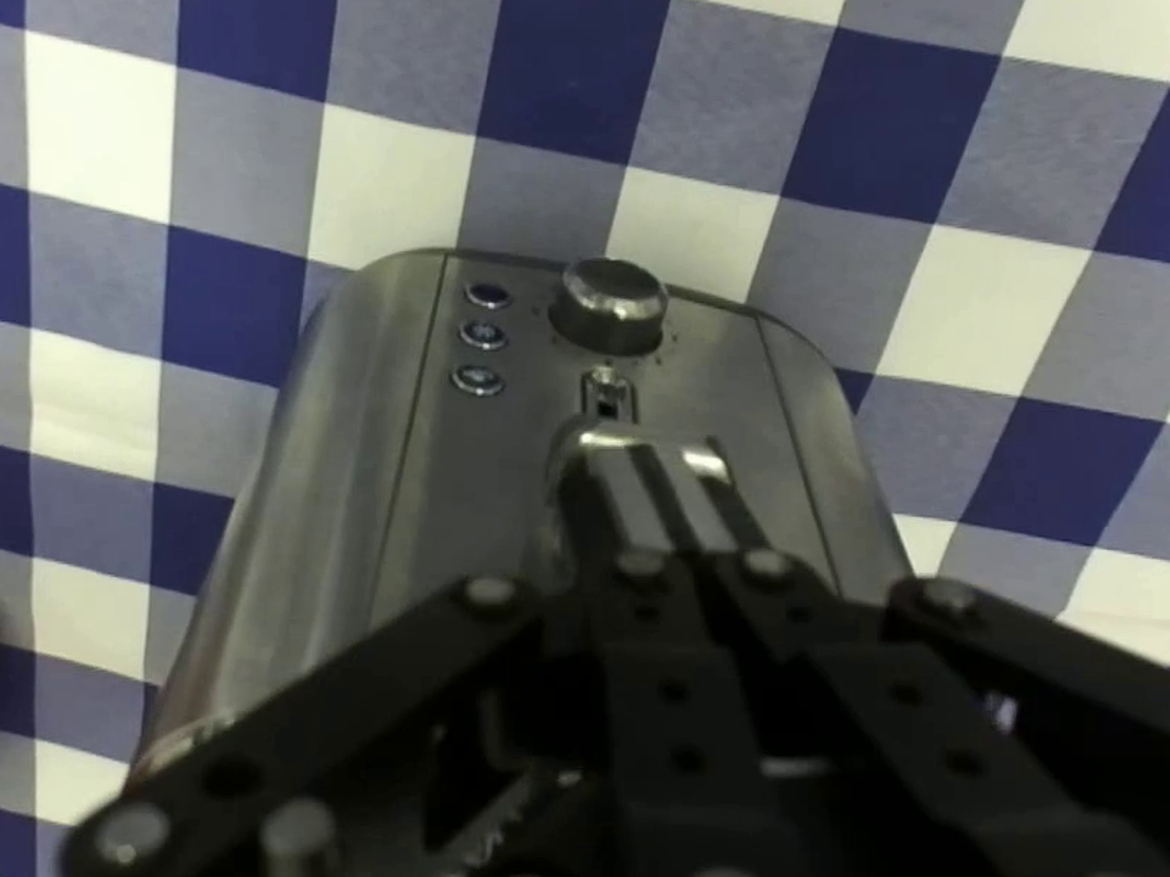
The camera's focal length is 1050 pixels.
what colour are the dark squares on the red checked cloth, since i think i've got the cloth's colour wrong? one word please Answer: blue
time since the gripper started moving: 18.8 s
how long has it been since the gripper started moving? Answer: it's been 18.8 seconds since the gripper started moving.
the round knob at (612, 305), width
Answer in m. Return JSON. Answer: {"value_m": 0.024}
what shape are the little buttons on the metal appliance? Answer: round, like small discs
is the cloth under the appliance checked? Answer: yes, it's checked
